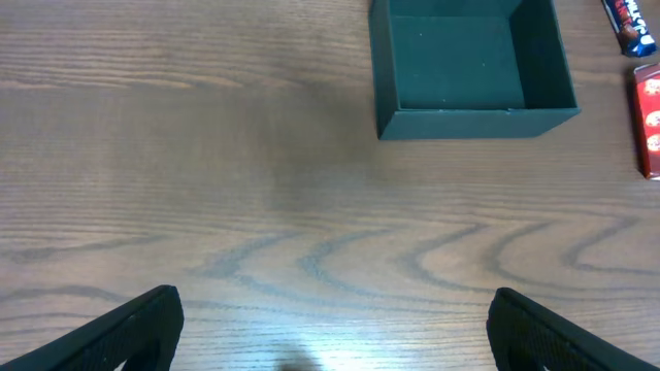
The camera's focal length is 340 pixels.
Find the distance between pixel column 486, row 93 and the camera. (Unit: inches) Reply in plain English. Measured from the camera, pixel column 486, row 93 is 16.9 in away.
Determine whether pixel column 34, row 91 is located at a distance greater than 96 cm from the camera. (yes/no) No
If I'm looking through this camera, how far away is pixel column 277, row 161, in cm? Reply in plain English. Pixel column 277, row 161 lies at roughly 39.1 cm from the camera.
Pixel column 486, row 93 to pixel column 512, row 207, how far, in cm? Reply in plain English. The estimated distance from pixel column 512, row 207 to pixel column 486, row 93 is 15.0 cm.
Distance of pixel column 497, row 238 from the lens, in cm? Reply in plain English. In this image, the depth of pixel column 497, row 238 is roughly 38.7 cm.
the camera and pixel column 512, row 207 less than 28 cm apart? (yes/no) No
